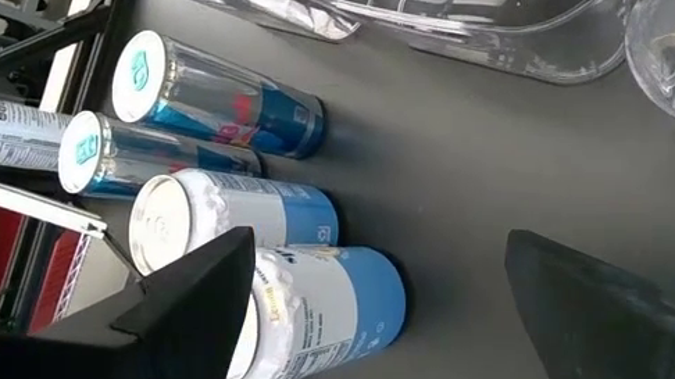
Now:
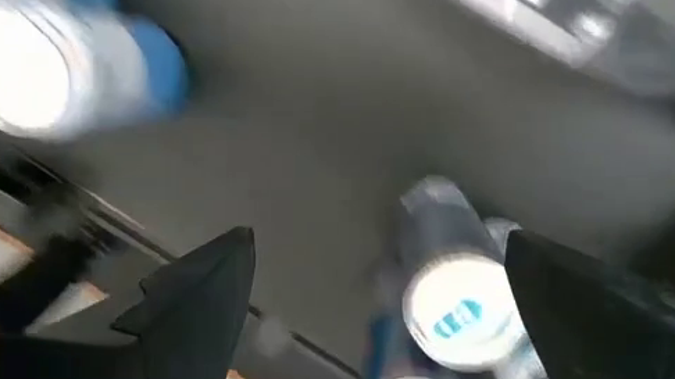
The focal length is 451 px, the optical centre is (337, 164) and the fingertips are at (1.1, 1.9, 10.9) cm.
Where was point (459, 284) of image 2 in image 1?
out of view
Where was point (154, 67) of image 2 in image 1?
[373, 302]
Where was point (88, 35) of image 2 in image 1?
[289, 272]
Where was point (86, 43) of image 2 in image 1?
[287, 284]
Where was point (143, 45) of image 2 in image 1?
[358, 278]
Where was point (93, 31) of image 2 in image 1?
[296, 266]
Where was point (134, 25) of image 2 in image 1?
[350, 257]
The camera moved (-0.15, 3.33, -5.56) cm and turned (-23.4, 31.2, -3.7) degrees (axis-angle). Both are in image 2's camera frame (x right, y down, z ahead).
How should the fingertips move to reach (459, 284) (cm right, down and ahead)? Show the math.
Same point in image 1: out of view, so can't triangulate
Estimated depth ~ 19.4 cm
Right of the camera = (x - centre x) * depth / focal length = (459 - 337) * 19.4 / 451 = 5.2 cm
Down from the camera = (y - centre y) * depth / focal length = (284 - 164) * 19.4 / 451 = 5.2 cm
From the fingertips = (right, down, depth) - fingertips = (5.2, 5.2, 19.4) - (1.1, 1.9, 10.9) = (4.1, 3.3, 8.5) cm
Between the fingers? no
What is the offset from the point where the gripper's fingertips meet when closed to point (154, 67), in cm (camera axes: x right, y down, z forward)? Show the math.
Same point in image 1: (373, 302)
Lens distortion: small
With the camera's turn undone = (373, 302) rotated by (23.4, -31.2, 3.7) degrees = (107, 107)
Parallax in x = 107 - 154 = -47 px
Pixels from centre = 107 - 337 = -230 px
Depth = (focal length * move right - pixels from centre * move ahead) / parallax = (451 * (-0.15) - (-230) * (-5.56)) / (-47) = (-67.65 - 1278.8) / (-47) = -1346.45 / (-47) = 28.6 cm
Right of the camera = (x - centre x) * depth / focal length = (154 - 337) * 28.6 / 451 = -11.6 cm
Down from the camera = (y - centre y) * depth / focal length = (67 - 164) * 28.6 / 451 = -6.2 cm
From the fingertips = (right, down, depth) - fingertips = (-11.6, -6.2, 28.6) - (1.1, 1.9, 10.9) = (-12.7, -8.1, 17.7) cm
Between the fingers? no
